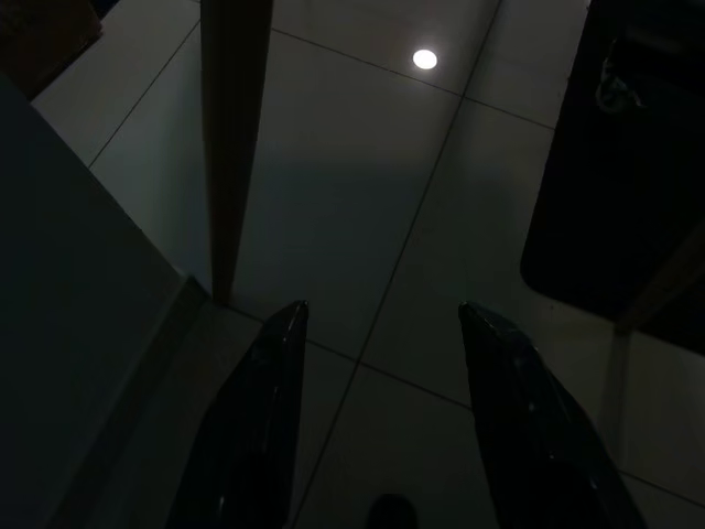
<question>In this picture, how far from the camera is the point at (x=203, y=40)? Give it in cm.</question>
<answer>32.5 centimeters</answer>
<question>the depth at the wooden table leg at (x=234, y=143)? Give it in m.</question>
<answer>0.392 meters</answer>
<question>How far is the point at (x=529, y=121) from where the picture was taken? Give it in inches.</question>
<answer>36.0 inches</answer>
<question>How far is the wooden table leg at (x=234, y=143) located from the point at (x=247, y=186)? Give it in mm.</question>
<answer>81 millimeters</answer>
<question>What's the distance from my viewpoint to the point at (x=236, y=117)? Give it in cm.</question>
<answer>36.5 centimeters</answer>
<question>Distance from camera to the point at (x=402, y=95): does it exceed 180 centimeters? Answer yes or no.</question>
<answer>No</answer>
